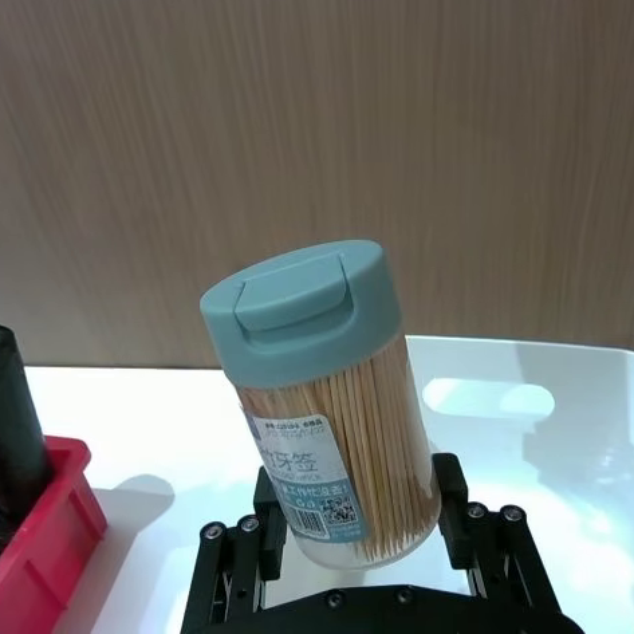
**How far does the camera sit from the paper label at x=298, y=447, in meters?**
0.118

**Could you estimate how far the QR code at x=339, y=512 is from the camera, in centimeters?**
12.6

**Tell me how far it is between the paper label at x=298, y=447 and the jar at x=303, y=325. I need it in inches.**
1.2

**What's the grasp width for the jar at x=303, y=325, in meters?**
0.040

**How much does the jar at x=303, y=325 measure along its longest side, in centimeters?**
8.2

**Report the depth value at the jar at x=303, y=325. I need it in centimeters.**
10.8

